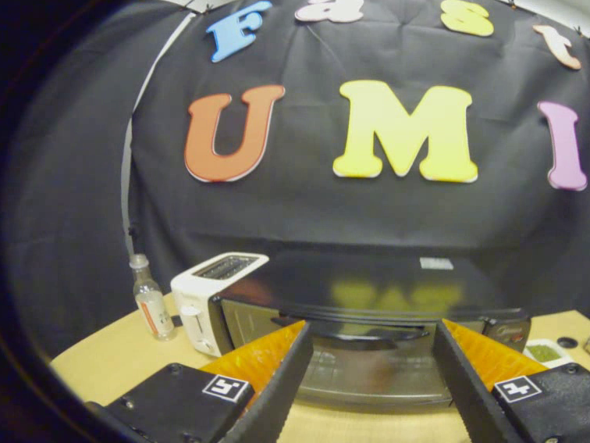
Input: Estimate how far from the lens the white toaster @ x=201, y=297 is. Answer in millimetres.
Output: Around 342 millimetres.
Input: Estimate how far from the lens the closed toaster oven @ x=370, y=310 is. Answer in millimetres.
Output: Around 208 millimetres.
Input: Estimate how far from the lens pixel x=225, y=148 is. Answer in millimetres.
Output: Around 649 millimetres.
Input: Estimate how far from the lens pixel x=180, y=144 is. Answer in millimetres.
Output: Around 689 millimetres.
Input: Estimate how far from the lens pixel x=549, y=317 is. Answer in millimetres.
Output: Around 307 millimetres.
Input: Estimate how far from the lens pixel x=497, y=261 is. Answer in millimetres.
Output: Around 447 millimetres.
